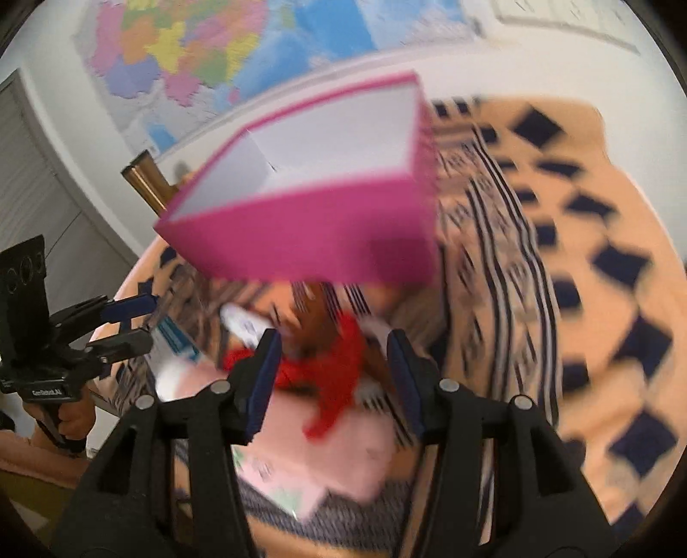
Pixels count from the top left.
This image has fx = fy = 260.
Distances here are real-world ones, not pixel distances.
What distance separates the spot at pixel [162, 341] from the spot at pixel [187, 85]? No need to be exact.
Approximately 49 centimetres.
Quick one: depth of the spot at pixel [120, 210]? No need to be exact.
Approximately 101 centimetres.
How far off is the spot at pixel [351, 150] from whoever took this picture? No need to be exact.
Approximately 37 centimetres.
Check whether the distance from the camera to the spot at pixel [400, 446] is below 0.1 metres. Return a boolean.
False
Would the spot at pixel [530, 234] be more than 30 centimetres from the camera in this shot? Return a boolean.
False
